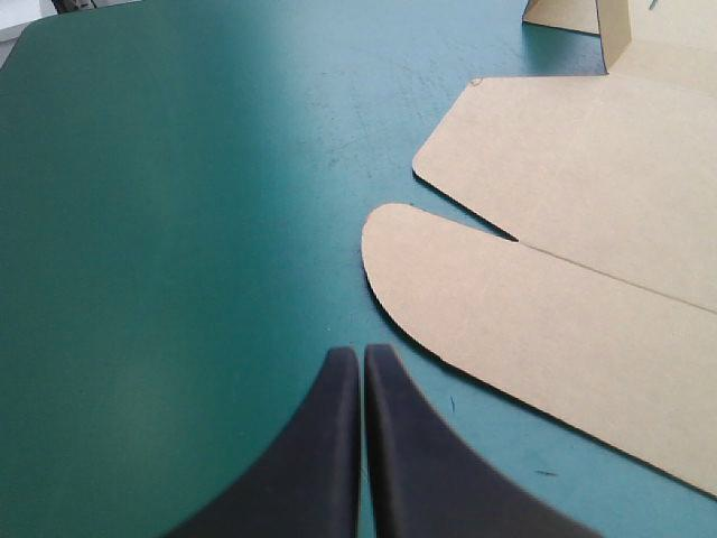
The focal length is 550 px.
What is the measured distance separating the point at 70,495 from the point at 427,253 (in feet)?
0.75

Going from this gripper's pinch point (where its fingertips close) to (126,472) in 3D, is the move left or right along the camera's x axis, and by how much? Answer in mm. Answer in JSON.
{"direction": "left", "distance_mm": 111}

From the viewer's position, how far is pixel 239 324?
0.32m

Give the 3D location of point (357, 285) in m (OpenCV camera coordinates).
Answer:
(0.002, 0.027, 0.337)

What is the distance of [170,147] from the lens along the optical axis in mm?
450

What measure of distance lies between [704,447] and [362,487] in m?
0.16

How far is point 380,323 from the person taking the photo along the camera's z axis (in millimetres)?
317

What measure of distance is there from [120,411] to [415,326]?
0.535 ft

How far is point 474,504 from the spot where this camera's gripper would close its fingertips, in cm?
5.8

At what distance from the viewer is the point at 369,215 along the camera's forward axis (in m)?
0.38

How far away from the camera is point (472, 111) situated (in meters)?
0.45

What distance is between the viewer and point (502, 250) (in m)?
0.35

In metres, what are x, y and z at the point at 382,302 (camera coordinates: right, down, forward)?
(0.017, 0.036, 0.327)

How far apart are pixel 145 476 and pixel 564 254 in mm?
262

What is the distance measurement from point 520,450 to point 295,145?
0.28 m

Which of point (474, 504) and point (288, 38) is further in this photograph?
point (288, 38)

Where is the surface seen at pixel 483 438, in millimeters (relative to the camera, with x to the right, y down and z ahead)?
(62, 95, 268)

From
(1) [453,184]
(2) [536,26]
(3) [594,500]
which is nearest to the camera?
(3) [594,500]

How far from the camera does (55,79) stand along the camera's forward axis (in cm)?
53.7

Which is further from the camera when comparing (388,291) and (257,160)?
(257,160)

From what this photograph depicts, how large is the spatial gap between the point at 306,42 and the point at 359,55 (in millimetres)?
63

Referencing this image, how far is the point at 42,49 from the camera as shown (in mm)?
582

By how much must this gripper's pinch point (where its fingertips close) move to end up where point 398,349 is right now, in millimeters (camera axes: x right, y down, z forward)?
(23, 28, 185)

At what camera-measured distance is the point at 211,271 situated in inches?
13.94

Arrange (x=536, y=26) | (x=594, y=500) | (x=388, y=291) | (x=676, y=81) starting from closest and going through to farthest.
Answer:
(x=594, y=500)
(x=388, y=291)
(x=676, y=81)
(x=536, y=26)

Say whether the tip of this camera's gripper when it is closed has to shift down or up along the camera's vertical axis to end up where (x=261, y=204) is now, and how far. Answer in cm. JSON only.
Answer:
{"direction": "up", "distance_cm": 5.8}
